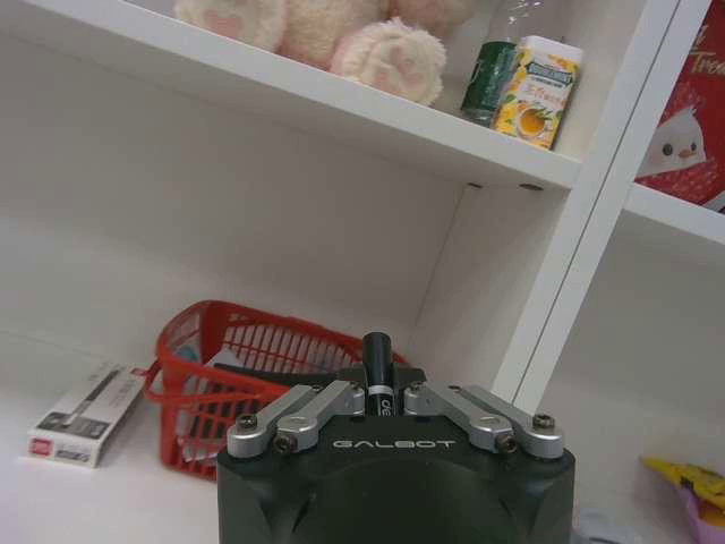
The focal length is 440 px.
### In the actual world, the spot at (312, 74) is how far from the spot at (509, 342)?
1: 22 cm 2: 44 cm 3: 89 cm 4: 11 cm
1

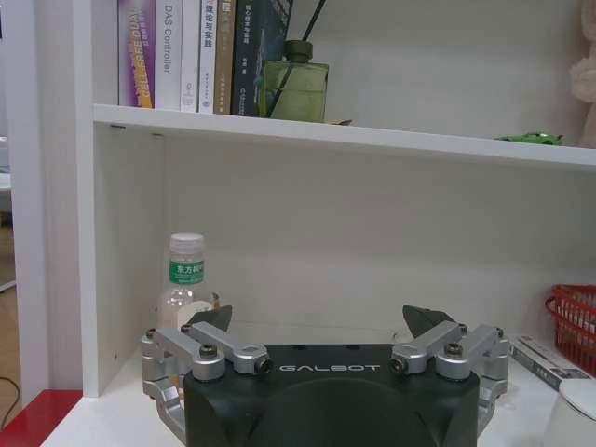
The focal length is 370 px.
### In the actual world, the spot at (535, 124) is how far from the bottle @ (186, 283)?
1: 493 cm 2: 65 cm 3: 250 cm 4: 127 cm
2

